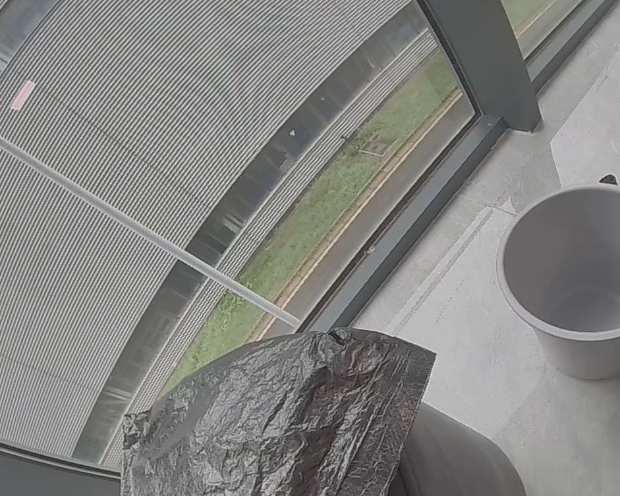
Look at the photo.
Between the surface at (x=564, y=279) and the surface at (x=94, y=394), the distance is 0.97 m.
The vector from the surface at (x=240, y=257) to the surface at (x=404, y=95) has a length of 0.54 m.
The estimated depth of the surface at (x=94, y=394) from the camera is 0.66 m.
